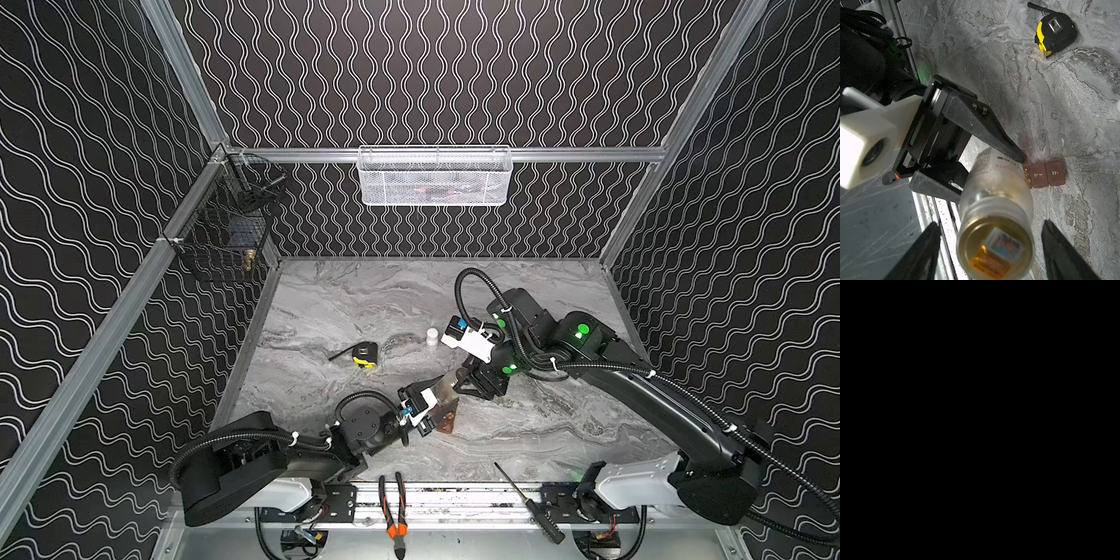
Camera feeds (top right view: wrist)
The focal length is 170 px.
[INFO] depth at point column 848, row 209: 42.9 cm
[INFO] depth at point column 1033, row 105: 34.9 cm
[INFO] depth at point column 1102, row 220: 29.0 cm
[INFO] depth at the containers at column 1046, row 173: 30.4 cm
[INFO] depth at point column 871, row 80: 17.5 cm
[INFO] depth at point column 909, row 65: 44.7 cm
